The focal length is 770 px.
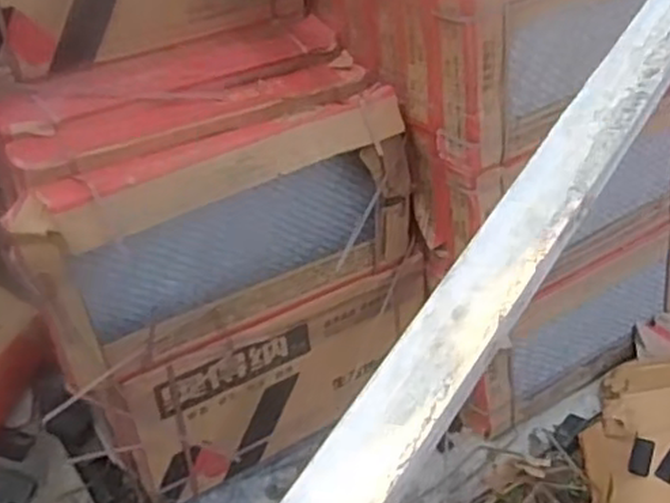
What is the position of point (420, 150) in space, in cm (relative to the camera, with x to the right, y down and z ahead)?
(15.3, -17.8, 134.8)

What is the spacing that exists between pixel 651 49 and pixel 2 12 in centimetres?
92.1

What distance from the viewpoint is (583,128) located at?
749 millimetres

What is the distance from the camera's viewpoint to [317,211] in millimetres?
1380

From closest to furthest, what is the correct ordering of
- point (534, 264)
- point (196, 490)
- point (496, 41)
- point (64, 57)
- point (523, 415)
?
point (534, 264) < point (496, 41) < point (64, 57) < point (196, 490) < point (523, 415)

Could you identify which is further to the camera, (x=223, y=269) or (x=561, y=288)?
(x=561, y=288)

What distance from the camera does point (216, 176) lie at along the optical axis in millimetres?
1214

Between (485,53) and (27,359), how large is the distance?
1.07 m

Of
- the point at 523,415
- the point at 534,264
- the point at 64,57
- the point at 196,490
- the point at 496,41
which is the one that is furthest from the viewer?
the point at 523,415

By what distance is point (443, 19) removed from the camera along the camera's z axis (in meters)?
1.13

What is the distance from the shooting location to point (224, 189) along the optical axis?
4.053 ft

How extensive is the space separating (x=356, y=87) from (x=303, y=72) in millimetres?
103

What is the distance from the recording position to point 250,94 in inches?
51.62

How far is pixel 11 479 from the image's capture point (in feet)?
4.75

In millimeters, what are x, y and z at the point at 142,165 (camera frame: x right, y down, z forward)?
(-284, -129, 1181)

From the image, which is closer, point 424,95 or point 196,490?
point 424,95

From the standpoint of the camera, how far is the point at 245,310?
132.5cm

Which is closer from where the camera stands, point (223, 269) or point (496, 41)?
point (496, 41)

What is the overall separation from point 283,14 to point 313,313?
552 mm

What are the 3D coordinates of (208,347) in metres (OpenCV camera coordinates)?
(-0.206, 0.159, 1.305)

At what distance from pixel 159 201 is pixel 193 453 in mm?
464

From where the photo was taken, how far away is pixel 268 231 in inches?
52.56

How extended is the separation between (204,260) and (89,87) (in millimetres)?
341
